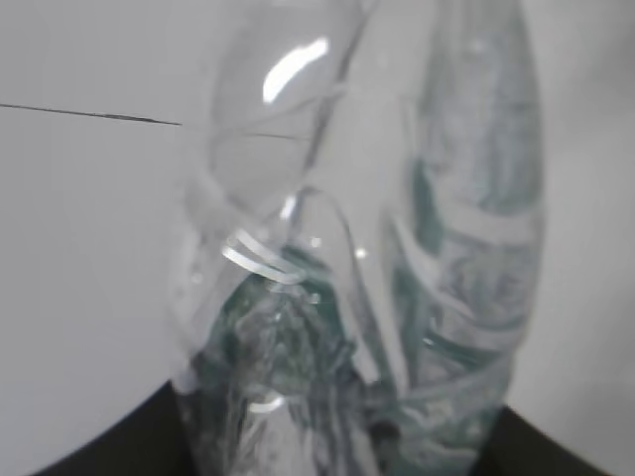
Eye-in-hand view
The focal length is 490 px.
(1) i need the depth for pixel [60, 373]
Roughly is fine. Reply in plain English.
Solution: Pixel [60, 373] sits about 335mm away.
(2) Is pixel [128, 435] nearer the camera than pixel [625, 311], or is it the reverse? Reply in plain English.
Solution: Should be pixel [128, 435].
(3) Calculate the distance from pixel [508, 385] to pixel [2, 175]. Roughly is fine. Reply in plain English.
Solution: About 365mm.
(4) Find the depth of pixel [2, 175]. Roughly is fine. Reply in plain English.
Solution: 356mm from the camera.
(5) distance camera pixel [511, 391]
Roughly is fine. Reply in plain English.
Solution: Close to 278mm.
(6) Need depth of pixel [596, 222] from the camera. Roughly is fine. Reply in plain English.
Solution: About 229mm from the camera.
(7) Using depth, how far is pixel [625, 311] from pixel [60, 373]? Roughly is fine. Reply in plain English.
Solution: It comes to 338mm.
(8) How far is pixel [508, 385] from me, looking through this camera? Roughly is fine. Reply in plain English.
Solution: Roughly 271mm from the viewpoint.
